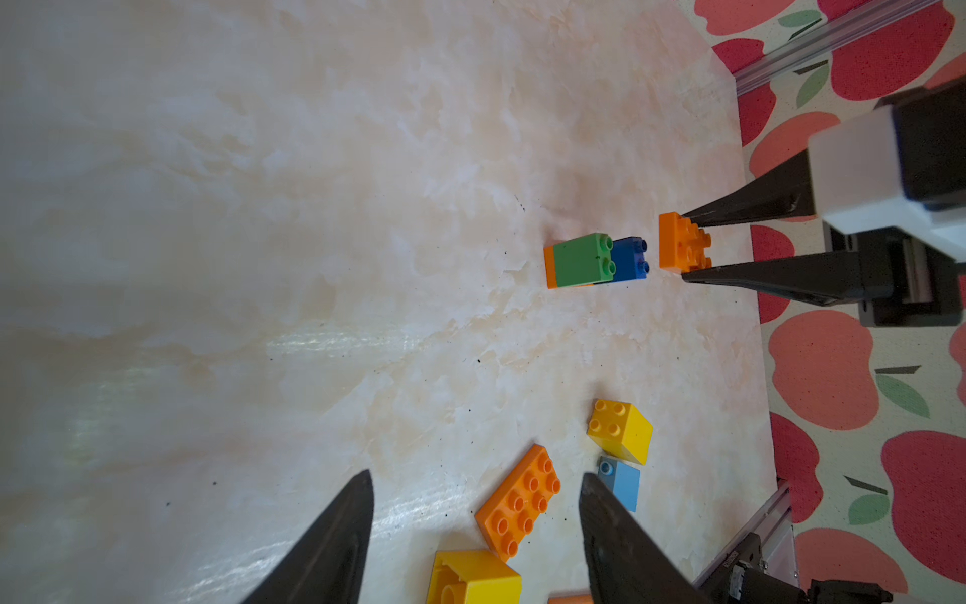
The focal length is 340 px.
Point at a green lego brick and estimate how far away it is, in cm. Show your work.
Position in the image: (581, 256)
Edge pixels: (555, 262), (610, 256)
Size in the image = sqrt((610 - 555)**2 + (262 - 256)**2) = 55 px
Real size ~ 4.0 cm
Depth = focal length * real size / size in the image = 340 * 4.0 / 55 = 24.7 cm
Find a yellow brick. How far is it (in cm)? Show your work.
Position in the image: (619, 429)
Edge pixels: (589, 422), (651, 438)
Size in the image = sqrt((651 - 589)**2 + (438 - 422)**2) = 64 px
Real size ~ 5.0 cm
Depth = focal length * real size / size in the image = 340 * 5.0 / 64 = 26.6 cm
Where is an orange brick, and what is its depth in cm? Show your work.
Position in the image: (521, 498)
Edge pixels: (487, 544), (552, 465)
Size in the image = sqrt((552 - 487)**2 + (544 - 465)**2) = 102 px
Real size ~ 6.3 cm
Depth = focal length * real size / size in the image = 340 * 6.3 / 102 = 21.0 cm
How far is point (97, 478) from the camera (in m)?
0.117
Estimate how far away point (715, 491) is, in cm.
42.4
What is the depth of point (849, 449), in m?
0.556
